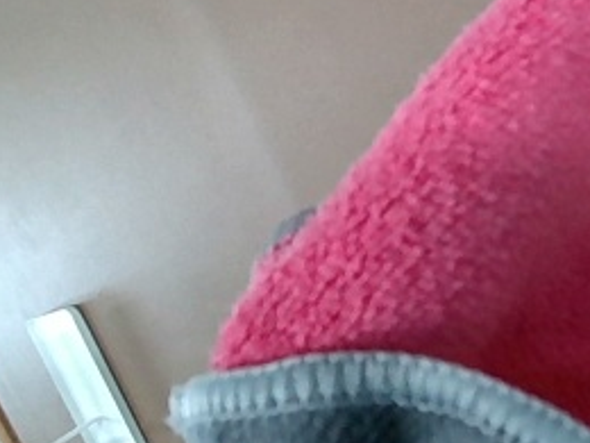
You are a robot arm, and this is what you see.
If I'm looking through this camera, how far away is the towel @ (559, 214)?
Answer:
Approx. 4.5 in
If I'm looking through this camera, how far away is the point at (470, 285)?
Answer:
Approx. 4.3 in
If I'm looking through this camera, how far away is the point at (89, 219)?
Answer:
Approx. 32.3 in
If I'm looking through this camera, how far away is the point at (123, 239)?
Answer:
Approx. 31.2 in
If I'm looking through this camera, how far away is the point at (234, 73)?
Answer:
Approx. 23.6 in
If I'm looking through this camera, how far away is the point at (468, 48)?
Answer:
Approx. 4.8 in
